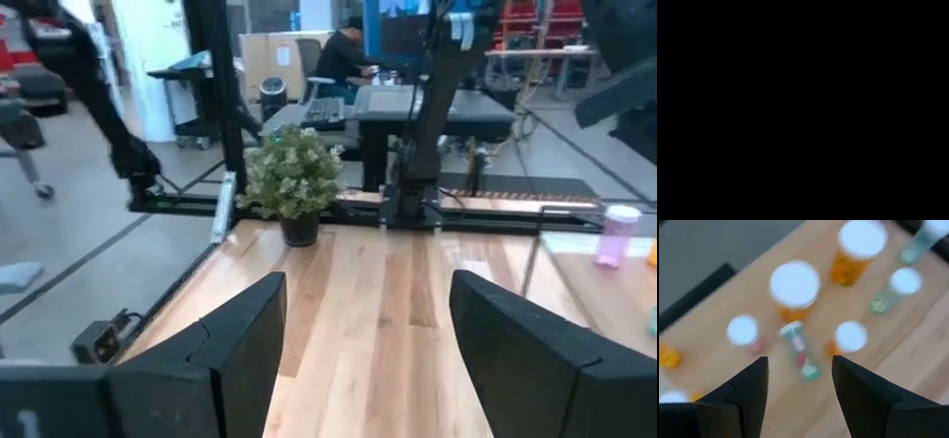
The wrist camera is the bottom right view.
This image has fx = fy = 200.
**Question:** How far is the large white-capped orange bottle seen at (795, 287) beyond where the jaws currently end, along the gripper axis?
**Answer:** 7.9 centimeters

